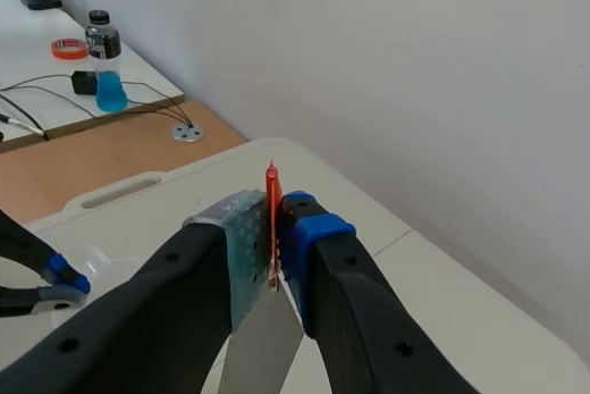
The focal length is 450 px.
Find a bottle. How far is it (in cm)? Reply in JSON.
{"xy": [102, 36], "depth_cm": 93.1}
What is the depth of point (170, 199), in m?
0.566
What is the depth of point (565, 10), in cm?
49.4
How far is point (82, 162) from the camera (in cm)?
90.9
